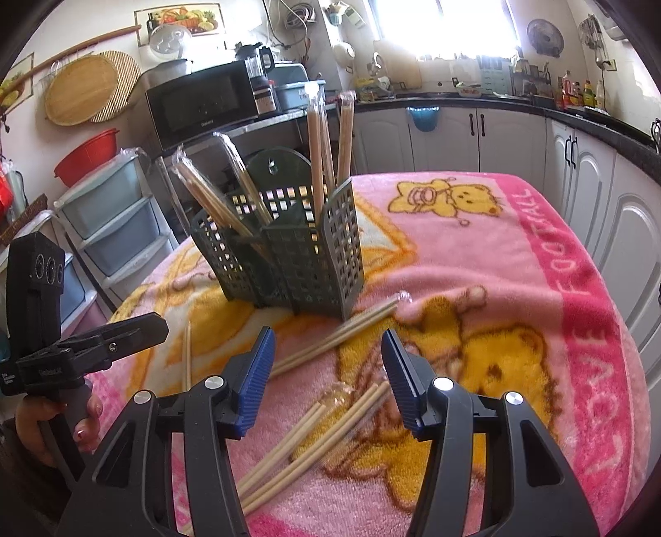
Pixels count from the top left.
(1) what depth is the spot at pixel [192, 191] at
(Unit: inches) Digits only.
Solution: 7.3
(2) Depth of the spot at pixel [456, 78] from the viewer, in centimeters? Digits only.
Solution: 124.7
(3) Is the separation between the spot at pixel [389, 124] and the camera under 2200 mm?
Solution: Yep
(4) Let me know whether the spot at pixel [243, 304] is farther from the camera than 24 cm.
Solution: Yep
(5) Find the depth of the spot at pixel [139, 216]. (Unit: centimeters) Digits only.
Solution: 67.3
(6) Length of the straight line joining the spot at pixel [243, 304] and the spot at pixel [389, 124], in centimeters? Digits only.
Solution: 144.2
